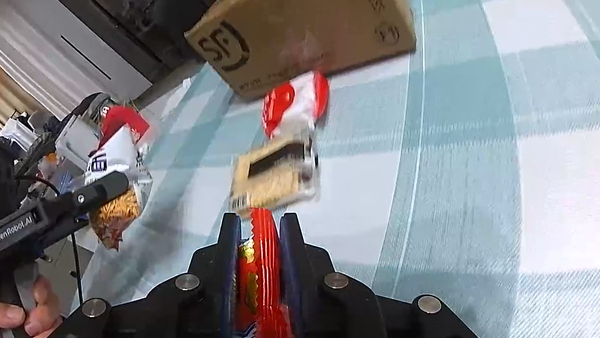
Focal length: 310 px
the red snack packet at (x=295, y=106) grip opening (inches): 2.5
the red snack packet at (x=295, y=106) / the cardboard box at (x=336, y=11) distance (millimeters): 87
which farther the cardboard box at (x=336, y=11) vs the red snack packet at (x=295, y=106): red snack packet
